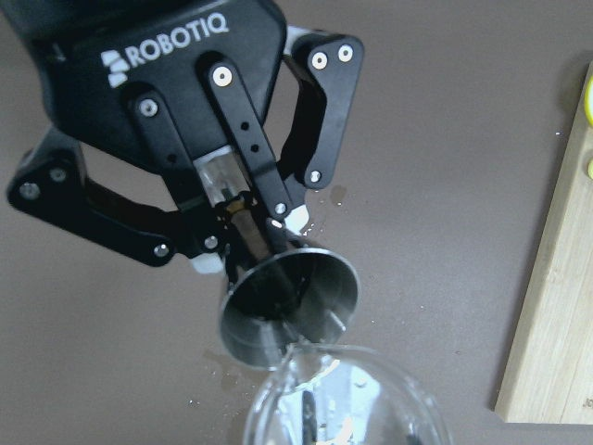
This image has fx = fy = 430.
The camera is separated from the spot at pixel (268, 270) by 5.9 inches.
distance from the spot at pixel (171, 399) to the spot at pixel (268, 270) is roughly 9.4 inches
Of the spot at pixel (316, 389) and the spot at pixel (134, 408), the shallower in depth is the spot at pixel (316, 389).
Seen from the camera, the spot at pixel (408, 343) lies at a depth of 14.7 inches.
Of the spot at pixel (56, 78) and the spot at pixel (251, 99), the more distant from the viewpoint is the spot at pixel (251, 99).
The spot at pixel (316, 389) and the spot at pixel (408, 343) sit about 7.0 inches from each other.
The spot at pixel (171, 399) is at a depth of 13.2 inches.
